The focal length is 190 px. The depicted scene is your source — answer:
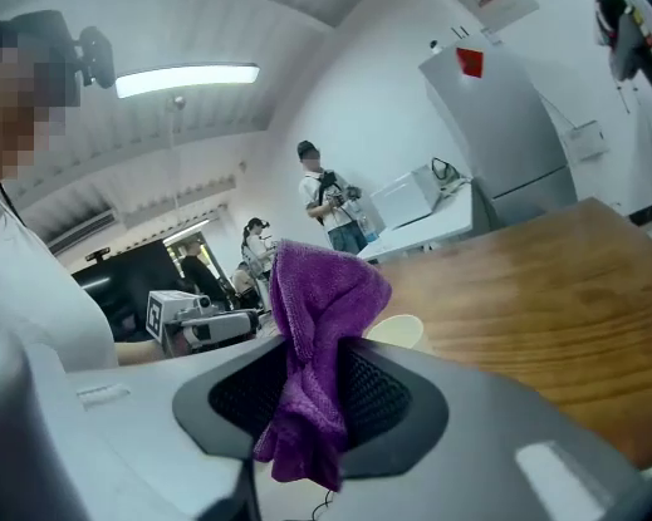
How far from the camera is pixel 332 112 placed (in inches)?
67.36

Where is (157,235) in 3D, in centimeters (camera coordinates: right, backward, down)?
(-372.9, -331.0, -50.2)

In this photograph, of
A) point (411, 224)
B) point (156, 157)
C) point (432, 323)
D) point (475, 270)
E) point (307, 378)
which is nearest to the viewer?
point (307, 378)

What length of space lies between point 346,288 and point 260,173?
3.35m

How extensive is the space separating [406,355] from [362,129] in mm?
2096

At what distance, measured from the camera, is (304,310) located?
105 mm

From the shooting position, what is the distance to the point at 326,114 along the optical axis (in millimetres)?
1763

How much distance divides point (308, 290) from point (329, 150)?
2264 millimetres

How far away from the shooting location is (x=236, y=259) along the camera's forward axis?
4.15 metres

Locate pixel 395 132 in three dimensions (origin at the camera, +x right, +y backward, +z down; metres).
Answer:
(0.649, -1.473, -1.165)

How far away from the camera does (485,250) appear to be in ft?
1.43

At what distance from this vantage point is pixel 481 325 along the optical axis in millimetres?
268

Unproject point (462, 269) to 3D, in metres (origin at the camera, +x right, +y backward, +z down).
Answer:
(0.354, -0.435, 0.027)

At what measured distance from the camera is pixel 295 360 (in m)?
0.10

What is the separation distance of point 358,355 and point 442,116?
162.0 cm

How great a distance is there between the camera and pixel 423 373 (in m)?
0.06

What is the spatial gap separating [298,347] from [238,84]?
2.62 metres

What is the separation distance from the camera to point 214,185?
10.679 ft

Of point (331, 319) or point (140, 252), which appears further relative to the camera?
point (140, 252)

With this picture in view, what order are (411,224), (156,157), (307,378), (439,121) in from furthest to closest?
(156,157), (439,121), (411,224), (307,378)

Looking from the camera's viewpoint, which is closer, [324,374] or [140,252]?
[324,374]

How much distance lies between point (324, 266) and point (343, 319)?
0.03 m

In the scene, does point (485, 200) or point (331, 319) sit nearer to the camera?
point (331, 319)
